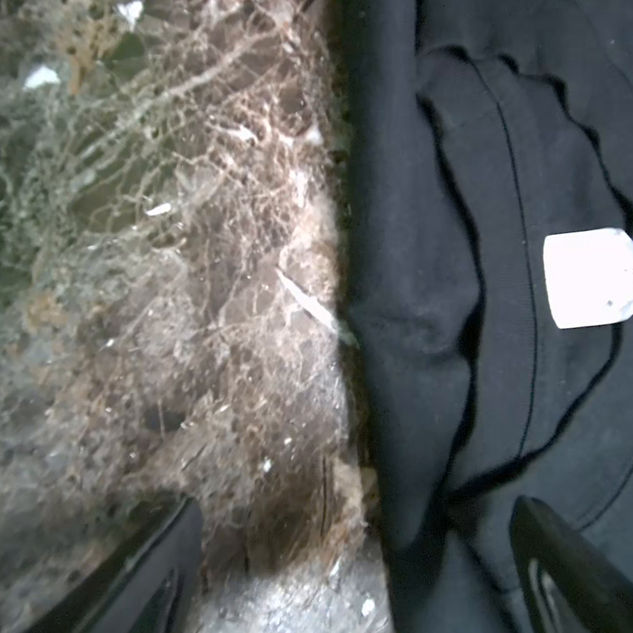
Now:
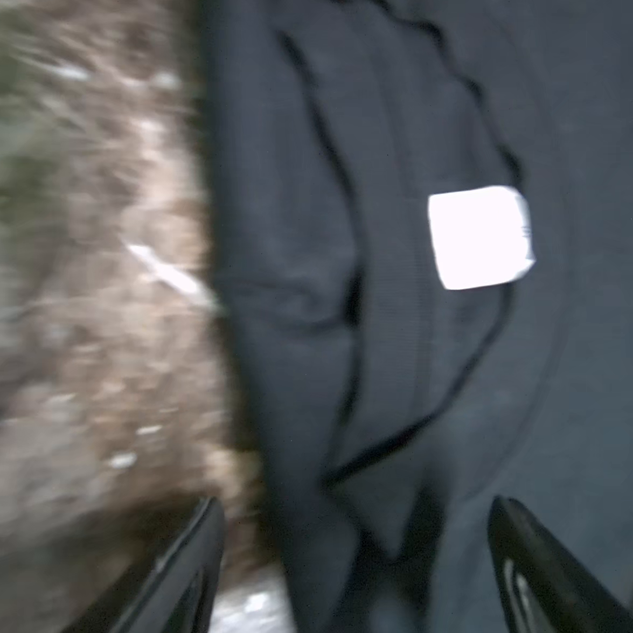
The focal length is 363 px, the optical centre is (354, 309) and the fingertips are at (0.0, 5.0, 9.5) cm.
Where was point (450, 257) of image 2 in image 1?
[559, 297]
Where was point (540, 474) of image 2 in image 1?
out of view
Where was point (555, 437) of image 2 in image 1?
out of view
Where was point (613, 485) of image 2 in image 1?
out of view
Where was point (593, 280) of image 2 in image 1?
out of view
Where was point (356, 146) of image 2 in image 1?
[480, 193]
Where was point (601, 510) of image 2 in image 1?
out of view
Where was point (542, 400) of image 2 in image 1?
out of view
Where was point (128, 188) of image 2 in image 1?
[283, 230]
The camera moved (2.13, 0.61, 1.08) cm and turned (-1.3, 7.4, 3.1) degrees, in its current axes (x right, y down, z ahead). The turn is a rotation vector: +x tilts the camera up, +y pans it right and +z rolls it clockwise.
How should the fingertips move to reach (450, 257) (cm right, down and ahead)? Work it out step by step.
Same point in image 1: (559, 297)
Lens distortion: small
With the camera's turn undone = (559, 297) rotated by (1.3, -7.4, -3.1) degrees = (500, 281)
Disparity in x = 500 - 450 = 50 px
Pixels from centre = 500 - 354 = 146 px
Depth = (focal length * move right - pixels from centre * move ahead) / disparity = (363 * 2.13 - 146 * 1.08) / 50 = (773.19 - 157.68) / 50 = 615.51 / 50 = 12.3 cm
Right of the camera = (x - centre x) * depth / focal length = (450 - 354) * 12.3 / 363 = 3.3 cm
Down from the camera = (y - centre y) * depth / focal length = (257 - 309) * 12.3 / 363 = -1.8 cm
Offset = (right, down, depth) - fingertips = (3.3, -1.8, 12.3) - (0.0, 5.0, 9.5) = (3.3, -6.8, 2.8) cm
Would closing now pinch that exact spot? no
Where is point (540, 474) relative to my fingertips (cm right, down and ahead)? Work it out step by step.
Same point in image 1: out of view, so can't triangulate
Depth by eye: about 12.8 cm
Right of the camera: about 6.6 cm
Down from the camera: about 5.5 cm
Offset = (right, down, depth) - fingertips = (6.6, 5.5, 12.8) - (0.0, 5.0, 9.5) = (6.6, 0.5, 3.3) cm
Would closing now pinch that exact spot? no
